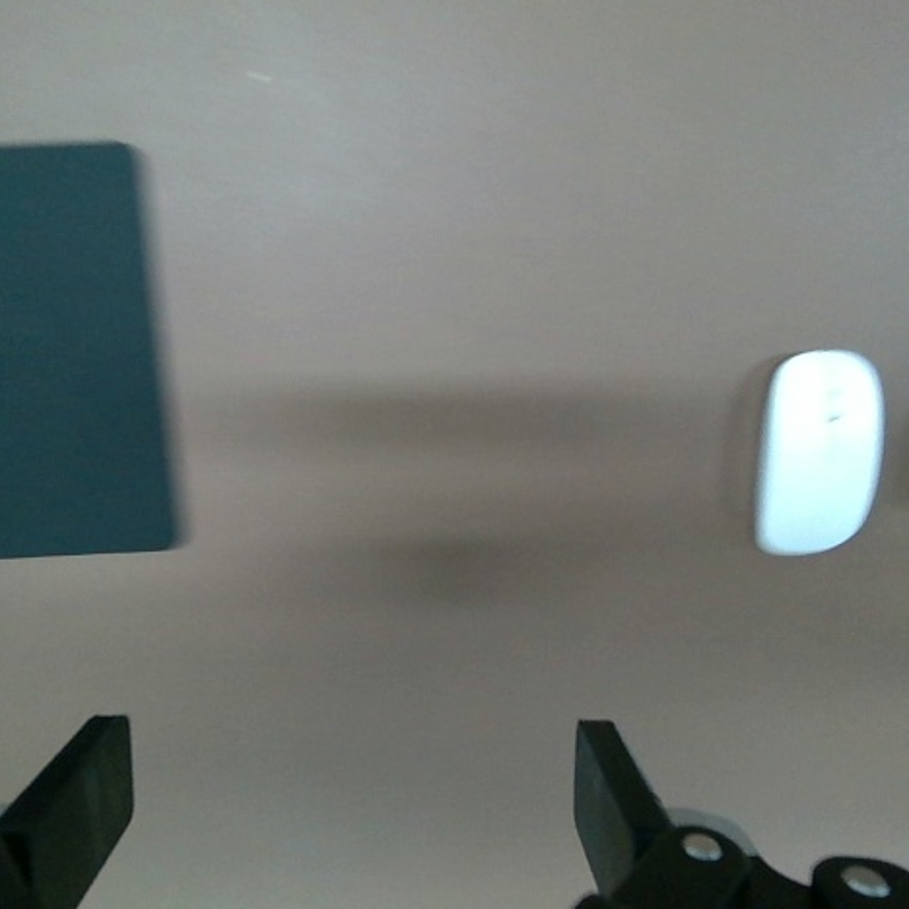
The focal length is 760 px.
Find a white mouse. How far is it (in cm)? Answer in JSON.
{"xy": [820, 451], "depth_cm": 39.4}
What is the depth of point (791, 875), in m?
0.492
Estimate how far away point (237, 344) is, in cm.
38.4
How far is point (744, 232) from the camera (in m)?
0.382
